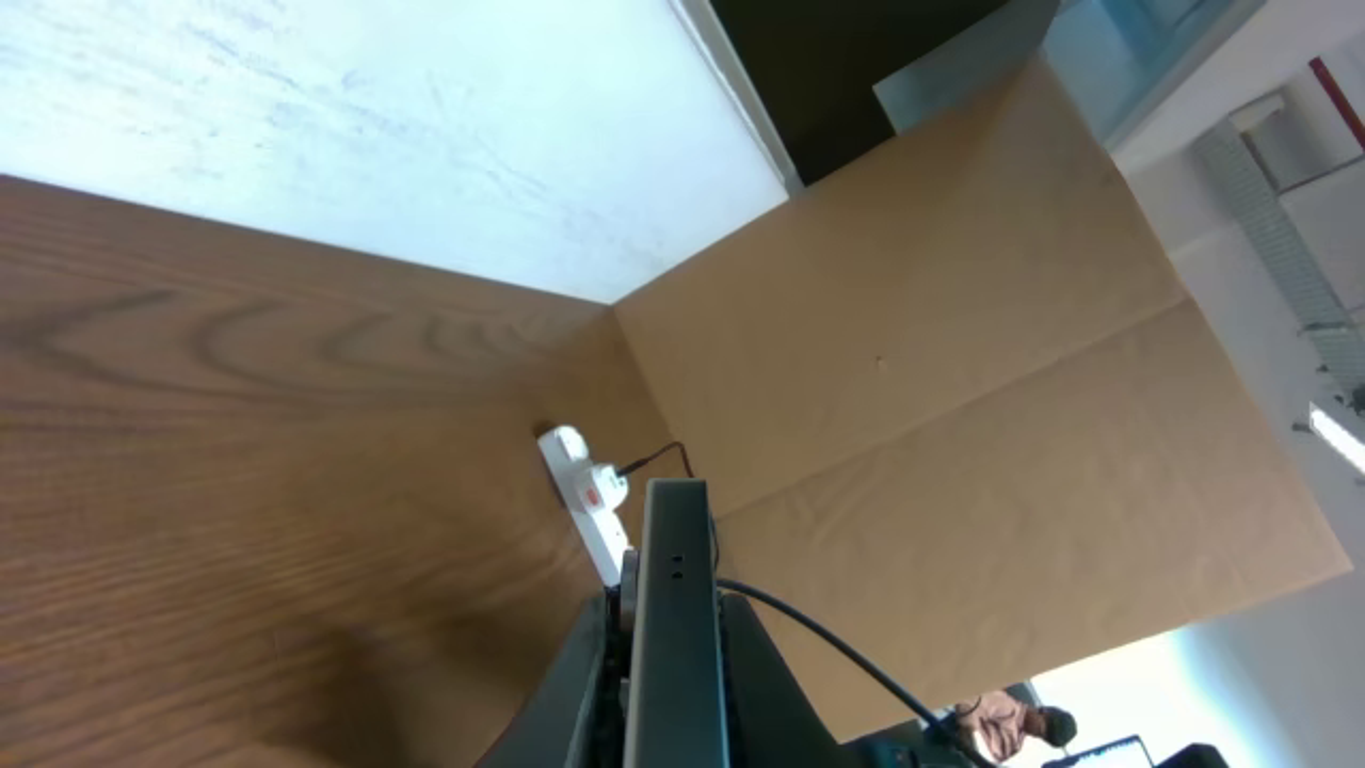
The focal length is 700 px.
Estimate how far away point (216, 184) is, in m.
0.475
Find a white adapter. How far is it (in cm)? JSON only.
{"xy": [593, 489], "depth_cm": 75.1}
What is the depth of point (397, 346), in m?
0.636
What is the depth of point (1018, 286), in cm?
100.8
